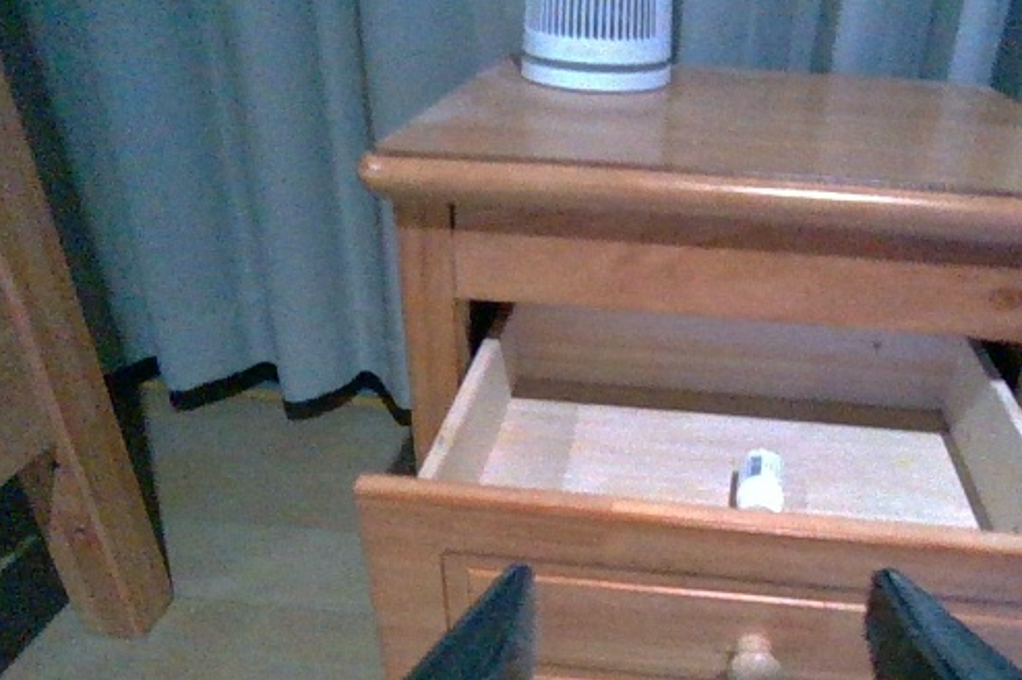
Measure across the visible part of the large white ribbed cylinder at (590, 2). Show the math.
Physical size ≈ 11.5 cm
Opposite edges: (525, 1), (670, 5)
Size in pixels = √((670 - 525)² + (5 - 1)²) = 145 px
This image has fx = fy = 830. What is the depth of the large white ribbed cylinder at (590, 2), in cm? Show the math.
Distance = focal length × physical size / size in pixels = 830 × 11.5 / 145 = 65.8 cm
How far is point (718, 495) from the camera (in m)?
0.528
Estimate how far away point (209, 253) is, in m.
0.990
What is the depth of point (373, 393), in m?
1.158
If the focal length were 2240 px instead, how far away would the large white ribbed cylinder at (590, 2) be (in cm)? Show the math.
Distance = focal length × physical size / size in pixels = 2240 × 11.5 / 145 = 177.7 cm
